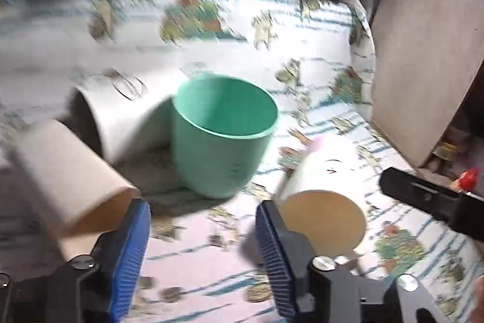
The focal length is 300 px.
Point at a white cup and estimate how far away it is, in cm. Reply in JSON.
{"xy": [122, 116], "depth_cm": 24.6}
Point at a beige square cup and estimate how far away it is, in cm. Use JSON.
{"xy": [79, 196], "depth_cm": 17.5}
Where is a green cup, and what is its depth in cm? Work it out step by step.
Pixel: (223, 118)
Opposite edges: (189, 188), (240, 79)
Size in pixels = sqrt((240 - 189)^2 + (188 - 79)^2) = 120 px
Real size ≈ 11.2 cm
Distance from the camera = focal length * real size / size in pixels = 300 * 11.2 / 120 = 28.0 cm
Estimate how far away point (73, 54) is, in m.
0.289
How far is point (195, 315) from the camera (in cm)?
18.6
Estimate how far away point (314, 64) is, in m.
0.405
